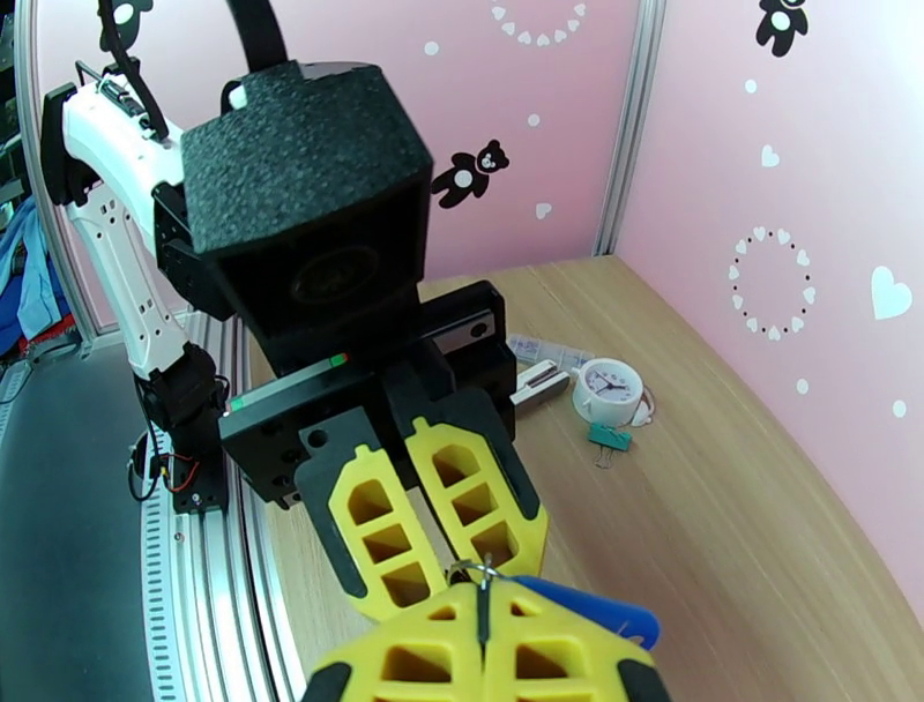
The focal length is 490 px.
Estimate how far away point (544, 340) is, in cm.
72.2
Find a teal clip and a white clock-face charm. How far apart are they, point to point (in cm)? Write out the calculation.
Teal clip: pixel (609, 437), depth ≈ 57.5 cm
White clock-face charm: pixel (609, 390), depth ≈ 60.8 cm
Gap in the image plane ≈ 5.5 cm
Depth gap = 60.8 - 57.5 = 3.3 cm
Total distance = √(gap in the image plane² + depth gap²) = √(5.5² + 3.3²) = 6.4 cm
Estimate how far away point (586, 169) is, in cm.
87.3
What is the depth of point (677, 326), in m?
0.786
